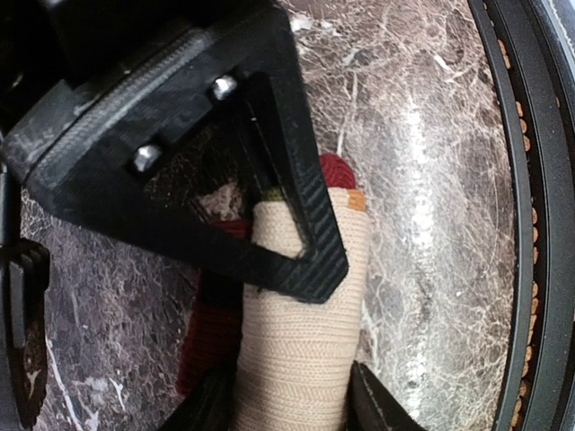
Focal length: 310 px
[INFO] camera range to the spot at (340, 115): 12.0 cm
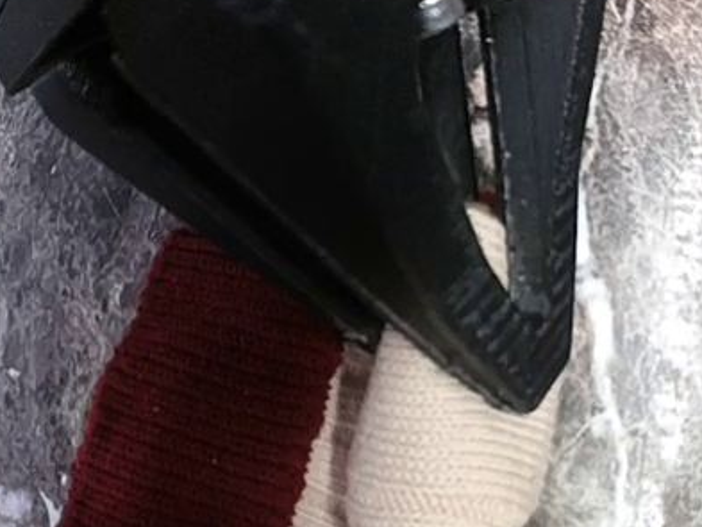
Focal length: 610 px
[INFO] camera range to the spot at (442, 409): 8.0 cm
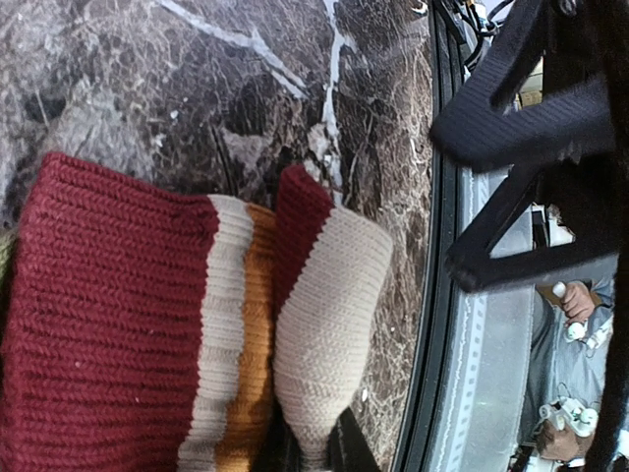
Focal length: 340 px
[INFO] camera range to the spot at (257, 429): 7.2 cm
